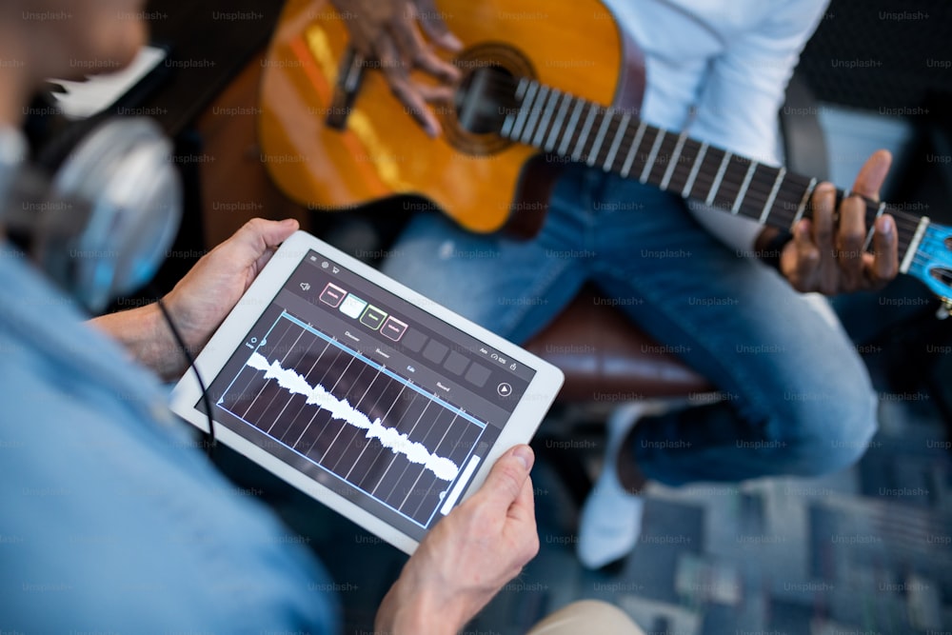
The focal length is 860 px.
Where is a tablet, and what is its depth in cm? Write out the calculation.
Pixel: (364, 391)
Edge pixels: (212, 340), (526, 440)
Apparent span = sqrt((526 - 212)^2 + (440 - 340)^2) = 330 px
Real span ≈ 21.6 cm
Distance = focal length * real span / apparent span = 860 * 21.6 / 330 = 56.3 cm
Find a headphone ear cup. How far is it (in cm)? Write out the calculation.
Pixel: (119, 208)
Edge pixels: (104, 307), (134, 118)
Apparent span = sqrt((134 - 104)^2 + (307 - 118)^2) = 191 px
Real span ≈ 9.7 cm
Distance = focal length * real span / apparent span = 860 * 9.7 / 191 = 43.7 cm
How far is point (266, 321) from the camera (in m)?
0.576
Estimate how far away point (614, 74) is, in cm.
71.5
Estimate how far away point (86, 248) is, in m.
0.431
